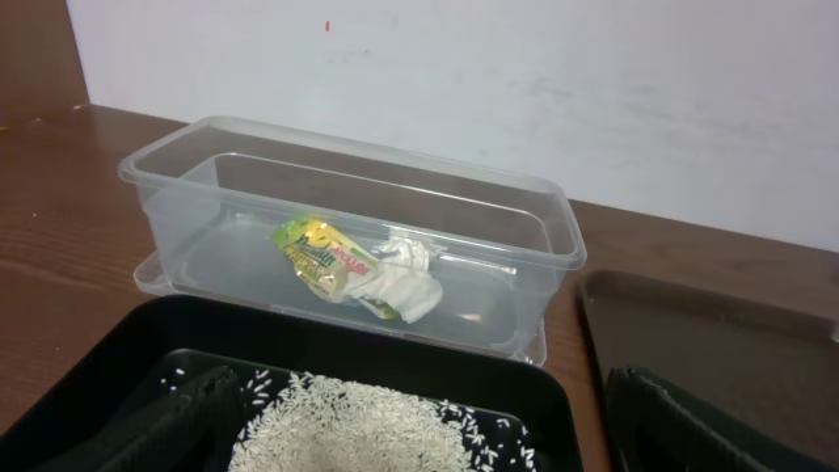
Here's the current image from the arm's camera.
**Question:** What's the along-axis gap between the gripper tips and the brown tray near column 743, row 352? A rough figure will do. Tell me briefly.
**Answer:** The brown tray near column 743, row 352: 0.23 meters.

**Question:** If the hand keeps moving straight where it points, how far until the fingertips are level with the shallow black tray near column 188, row 333? A rough figure will do. Tell me briefly.
**Answer:** 0.15 meters in the pointing direction.

**Question:** Tell me whether the brown tray near column 743, row 352 sits left of the fingers. True or false?
**Answer:** False

**Question:** For the shallow black tray near column 188, row 333, what's the left/right correction for the gripper? A rough figure will do. Answer in a sentence.
**Answer:** It's 0.16 meters left.

